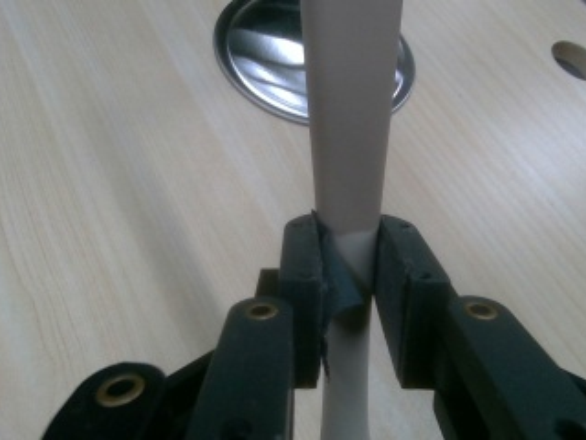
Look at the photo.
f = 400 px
Estimate the distance from the camera to the spot at pixel (339, 345).
About 10.5 centimetres
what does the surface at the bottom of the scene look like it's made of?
light wood or wood-look laminate
Estimate the true distance between the spot at pixel (361, 90) and the handle at (350, 110).
About 0.4 centimetres
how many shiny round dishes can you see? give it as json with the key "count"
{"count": 1}
How far away does the handle at (350, 110) sit from the point where this was shot?
About 7.1 centimetres
Tell me the distance from the camera to the spot at pixel (336, 167).
About 8.0 centimetres
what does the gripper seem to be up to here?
it seems to be holding a long pale object over a table.
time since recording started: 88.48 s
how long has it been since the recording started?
it's been 88.48 s since the recording started.
